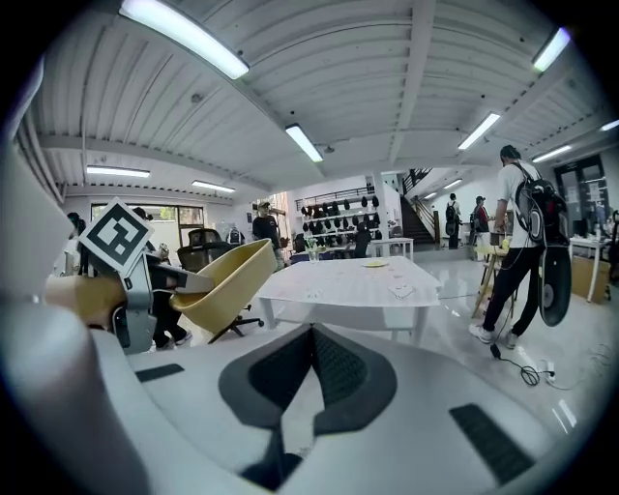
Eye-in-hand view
As for point [373, 179] and point [359, 233], the farther away is point [373, 179].
Of point [191, 189] and point [215, 165], the more remote from the camera is point [191, 189].
Point [413, 163] has a depth from the camera of 10.6 feet.
In this image, the depth of point [366, 240] is roughly 7.3 feet.
